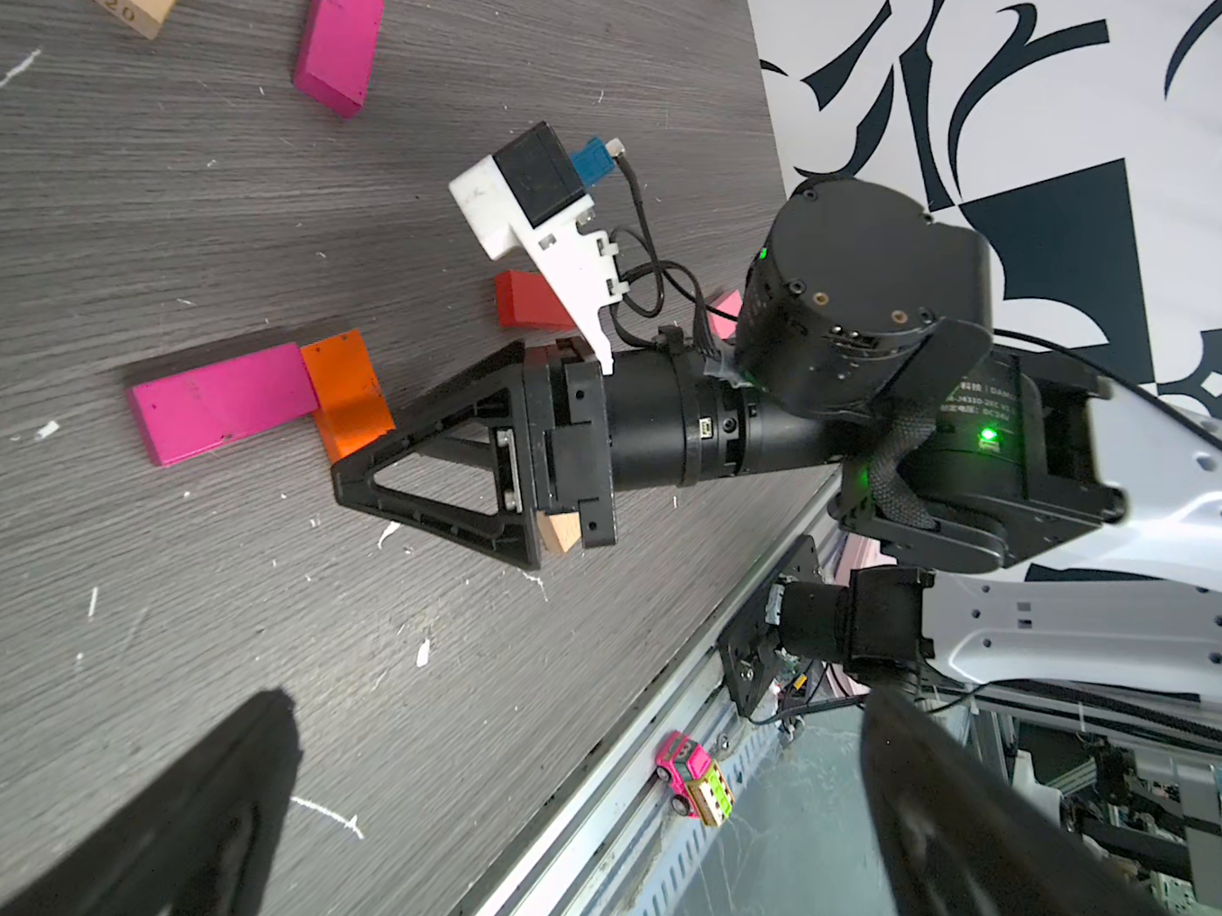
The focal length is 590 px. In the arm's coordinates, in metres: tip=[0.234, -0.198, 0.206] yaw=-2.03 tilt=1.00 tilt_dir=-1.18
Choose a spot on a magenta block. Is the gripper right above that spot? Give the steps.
Magenta block: at (201, 409)
Going straight down, the gripper lands at: (208, 615)
Gap right in the picture: about -0.015 m
Gap up in the picture: about 0.072 m
Picture right, in the arm's axes = (cos(yaw), sin(yaw)) = (cos(-2.03), sin(-2.03)) = (-0.443, -0.896)
Picture up, in the arm's axes = (-sin(yaw), cos(yaw)) = (0.896, -0.443)
Move = gap right * picture right + gap up * picture up = -0.015 * (-0.443, -0.896) + 0.072 * (0.896, -0.443) = (0.071, -0.018) m
Target = tip + move = (0.234, -0.198) + (0.071, -0.018) = (0.305, -0.216) m
Length of the move = sqrt(0.071^2 + (-0.018)^2) = 0.073 m
Lined up (within 0.02 m)? 0.073 >= 0.02, so no
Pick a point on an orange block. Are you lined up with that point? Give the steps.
Orange block: at (352, 417)
Going straight down, the gripper lands at: (208, 615)
Gap right in the picture: about 0.044 m
Gap up in the picture: about 0.076 m
Picture right, in the arm's axes = (cos(yaw), sin(yaw)) = (cos(-2.03), sin(-2.03)) = (-0.443, -0.896)
Picture up, in the arm's axes = (-sin(yaw), cos(yaw)) = (0.896, -0.443)
Move = gap right * picture right + gap up * picture up = 0.044 * (-0.443, -0.896) + 0.076 * (0.896, -0.443) = (0.049, -0.073) m
Target = tip + move = (0.234, -0.198) + (0.049, -0.073) = (0.283, -0.271) m
Length of the move = sqrt(0.049^2 + (-0.073)^2) = 0.088 m
Lined up (within 0.02 m)? 0.088 >= 0.02, so no
